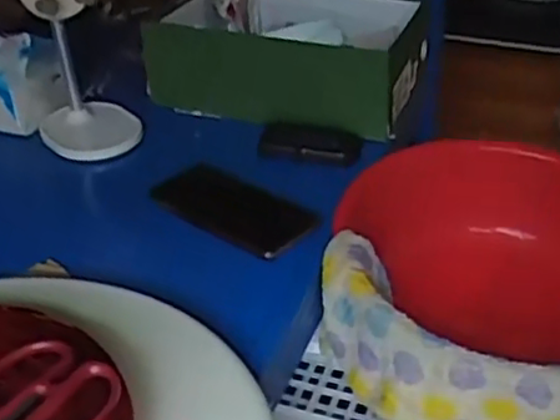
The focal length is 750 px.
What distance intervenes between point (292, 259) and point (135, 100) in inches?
14.63

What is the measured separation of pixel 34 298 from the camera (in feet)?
1.980

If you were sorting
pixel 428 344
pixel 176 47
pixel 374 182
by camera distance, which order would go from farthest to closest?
pixel 176 47 → pixel 374 182 → pixel 428 344

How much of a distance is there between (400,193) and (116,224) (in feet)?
1.068

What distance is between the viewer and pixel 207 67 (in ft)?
2.907

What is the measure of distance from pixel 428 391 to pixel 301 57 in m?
0.398

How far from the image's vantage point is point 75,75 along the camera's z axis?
0.900 meters

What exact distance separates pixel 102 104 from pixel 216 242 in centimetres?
30.4

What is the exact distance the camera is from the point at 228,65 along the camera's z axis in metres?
0.869

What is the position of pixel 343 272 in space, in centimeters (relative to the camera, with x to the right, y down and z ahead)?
(5.4, 5.3, 63.6)

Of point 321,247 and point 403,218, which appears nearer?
point 321,247

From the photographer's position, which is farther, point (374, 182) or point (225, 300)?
point (374, 182)

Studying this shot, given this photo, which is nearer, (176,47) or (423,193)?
(423,193)

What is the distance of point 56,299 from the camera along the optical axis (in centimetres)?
60.1

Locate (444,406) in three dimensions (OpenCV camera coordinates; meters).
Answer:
(0.130, 0.155, 0.584)

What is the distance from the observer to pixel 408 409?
0.604 meters

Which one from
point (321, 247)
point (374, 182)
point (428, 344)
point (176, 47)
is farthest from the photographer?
point (176, 47)

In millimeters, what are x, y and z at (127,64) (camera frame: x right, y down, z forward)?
(-213, -206, 1092)

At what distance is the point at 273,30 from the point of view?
1.080m

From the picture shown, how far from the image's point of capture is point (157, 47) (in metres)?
0.897

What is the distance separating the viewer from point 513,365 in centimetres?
55.1

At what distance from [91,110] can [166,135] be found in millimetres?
98

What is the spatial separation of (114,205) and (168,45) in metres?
0.194
